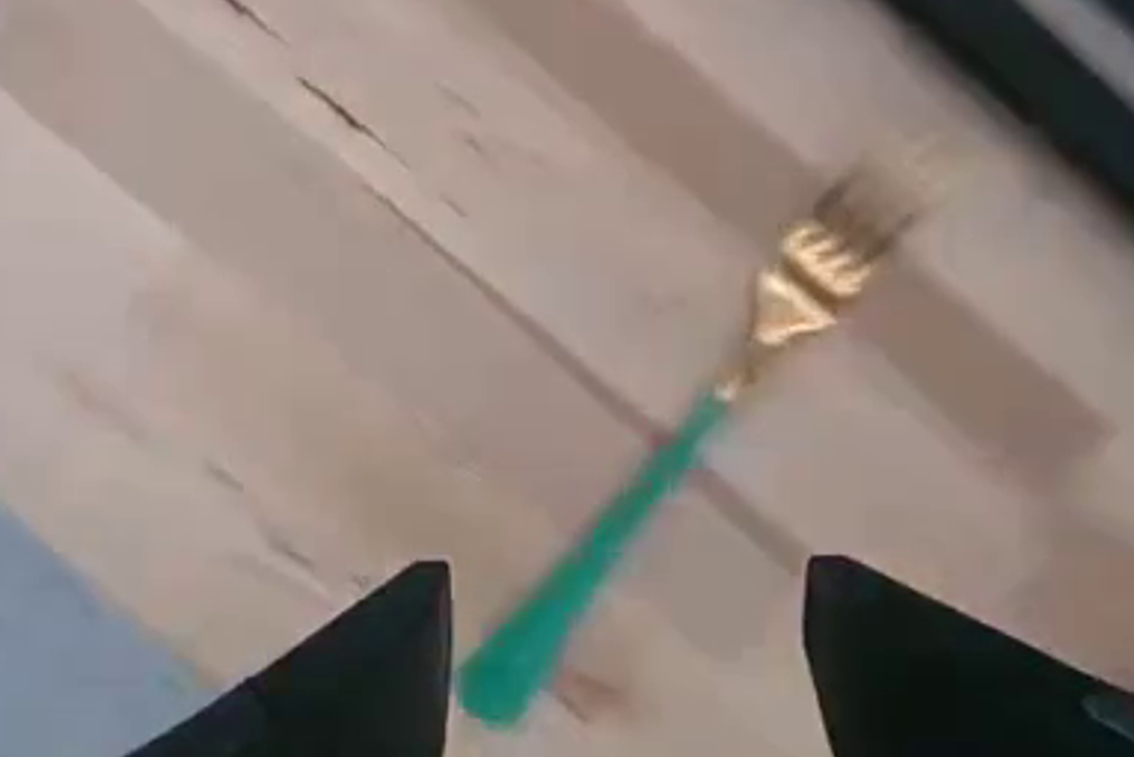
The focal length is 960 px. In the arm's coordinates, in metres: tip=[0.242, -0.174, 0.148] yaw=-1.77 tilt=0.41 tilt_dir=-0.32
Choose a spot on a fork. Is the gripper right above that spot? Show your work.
Fork: at (684, 467)
Going straight down, the gripper lands at: (543, 518)
Gap right in the image ≈ 0.039 m
Gap up in the image ≈ 0.015 m
Image right, in the arm's axes = (cos(yaw), sin(yaw)) = (cos(-1.77), sin(-1.77)) = (-0.198, -0.980)
Image up, in the arm's axes = (-sin(yaw), cos(yaw)) = (0.980, -0.198)
Move = gap right × image right + gap up × image up = 0.039 × (-0.198, -0.980) + 0.015 × (0.980, -0.198) = (0.007, -0.041) m
Goal = tip + move = (0.242, -0.174) + (0.007, -0.041) = (0.249, -0.215) m
Distance to move = √(0.007² + (-0.041)²) = 0.042 m
Lined up (within 0.02 m)? 0.042 ≥ 0.02, so no
